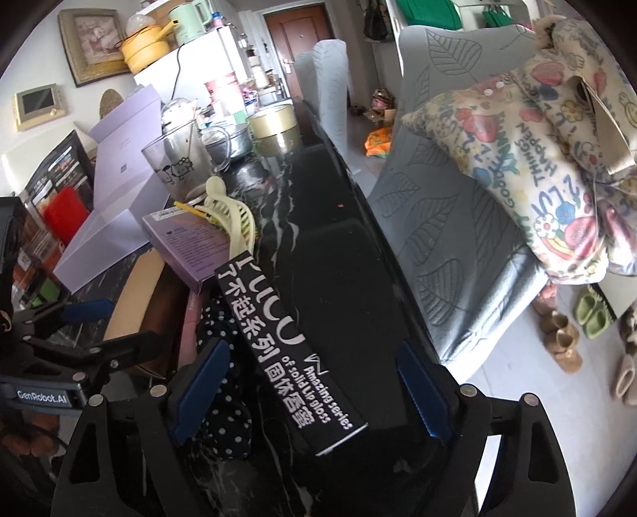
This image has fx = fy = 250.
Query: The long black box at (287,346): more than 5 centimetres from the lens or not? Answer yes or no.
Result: yes
